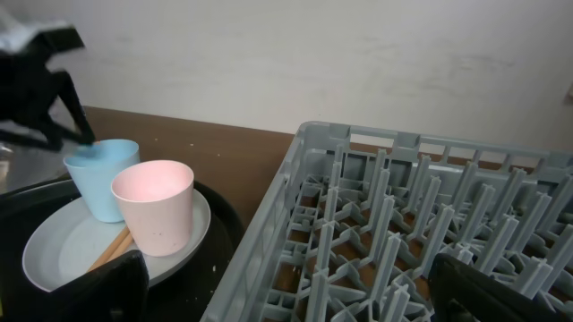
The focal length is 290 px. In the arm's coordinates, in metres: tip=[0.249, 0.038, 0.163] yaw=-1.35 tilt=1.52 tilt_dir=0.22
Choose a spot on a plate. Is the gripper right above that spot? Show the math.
Plate: at (72, 237)
Spot straight below the gripper: below the image
Offset right in the image ~ -0.239 m
Offset up in the image ~ 0.185 m
Image right, in the arm's axes = (cos(yaw), sin(yaw)) = (cos(-1.35), sin(-1.35)) = (0.219, -0.976)
Image up, in the arm's axes = (-sin(yaw), cos(yaw)) = (0.976, 0.219)
Move = offset right * image right + offset up * image up = -0.239 * (0.219, -0.976) + 0.185 * (0.976, 0.219) = (0.128, 0.274) m
Goal = tip + move = (0.249, 0.038) + (0.128, 0.274) = (0.377, 0.312) m
Distance to move = sqrt(0.128**2 + 0.274**2) = 0.302 m
Lined up (within 0.02 m)? 0.302 >= 0.02, so no
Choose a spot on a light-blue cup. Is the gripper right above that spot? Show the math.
Light-blue cup: at (110, 152)
Spot straight below the gripper: below the image
Offset right in the image ~ -0.218 m
Offset up in the image ~ 0.259 m
Image right, in the arm's axes = (cos(yaw), sin(yaw)) = (cos(-1.35), sin(-1.35)) = (0.219, -0.976)
Image up, in the arm's axes = (-sin(yaw), cos(yaw)) = (0.976, 0.219)
Move = offset right * image right + offset up * image up = -0.218 * (0.219, -0.976) + 0.259 * (0.976, 0.219) = (0.205, 0.269) m
Goal = tip + move = (0.249, 0.038) + (0.205, 0.269) = (0.454, 0.307) m
Distance to move = sqrt(0.205**2 + 0.269**2) = 0.338 m
Lined up (within 0.02 m)? 0.338 >= 0.02, so no
